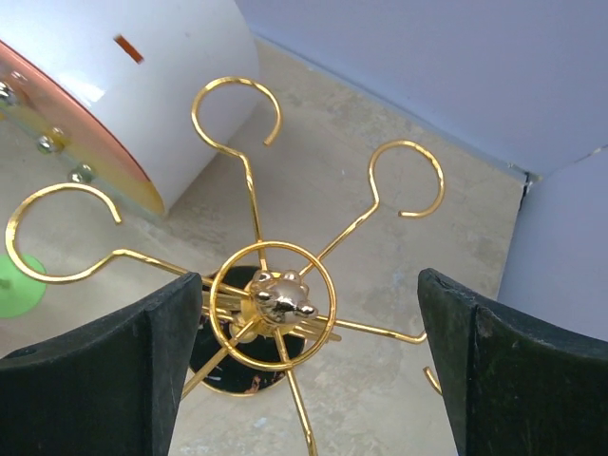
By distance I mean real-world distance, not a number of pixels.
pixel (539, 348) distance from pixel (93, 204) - 51.7 centimeters.
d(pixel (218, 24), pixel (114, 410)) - 32.5 centimeters.
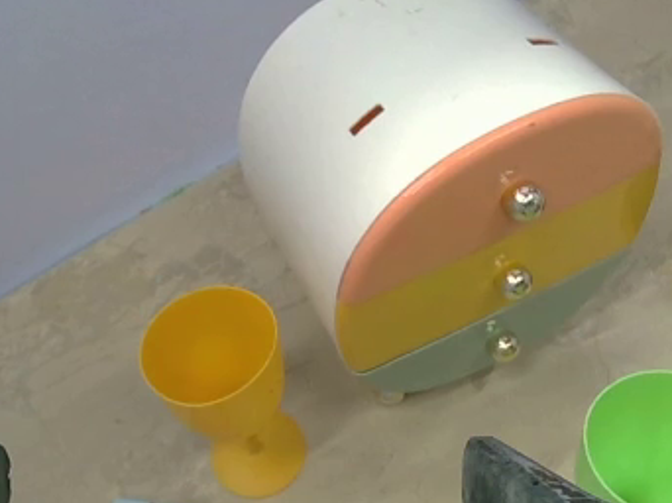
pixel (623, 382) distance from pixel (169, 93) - 47.4 centimeters.
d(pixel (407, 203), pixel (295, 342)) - 26.2 centimeters.
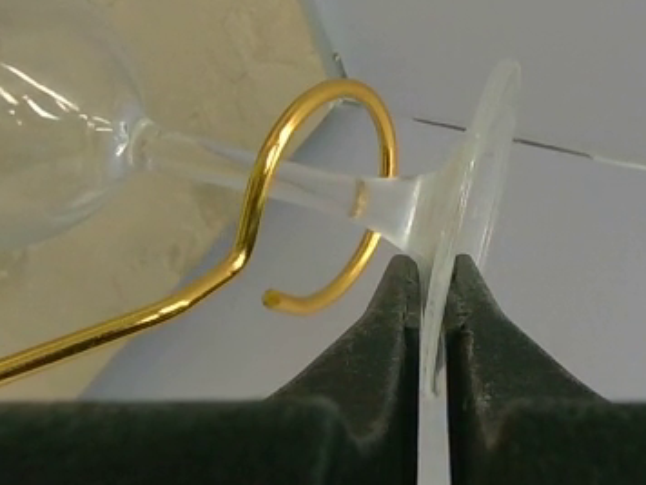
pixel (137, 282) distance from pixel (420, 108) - 28.8 centimeters.
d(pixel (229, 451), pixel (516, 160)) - 58.4 centimeters.
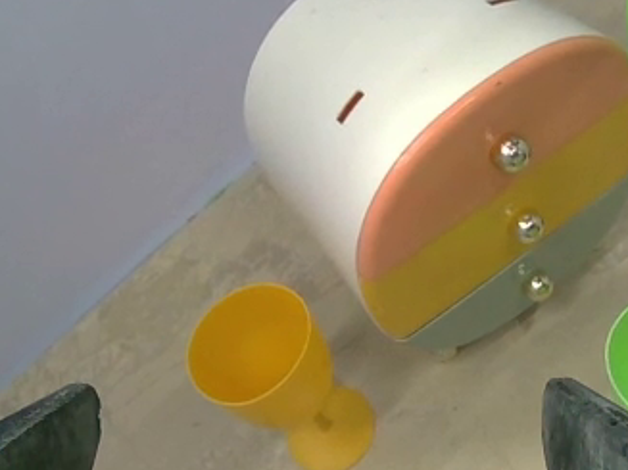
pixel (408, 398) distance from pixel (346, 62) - 27.5 centimeters.
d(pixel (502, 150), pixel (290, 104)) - 14.4 centimeters.
